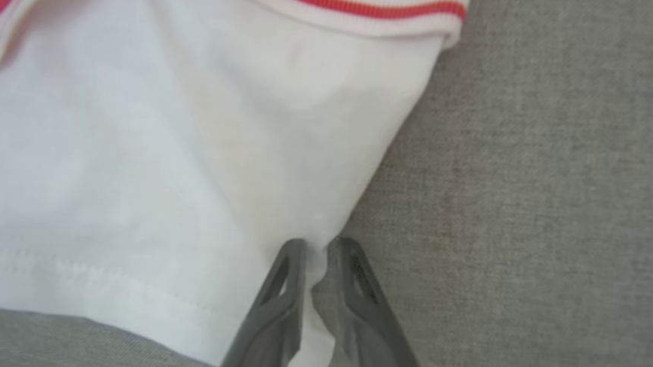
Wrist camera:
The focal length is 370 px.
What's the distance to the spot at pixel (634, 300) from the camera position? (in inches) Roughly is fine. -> around 3 in
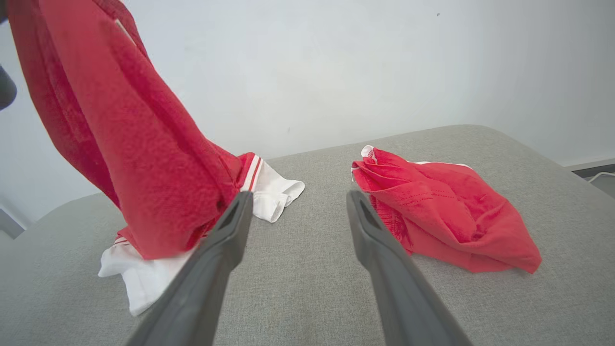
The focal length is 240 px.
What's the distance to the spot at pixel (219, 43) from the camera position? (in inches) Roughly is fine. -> around 21 in
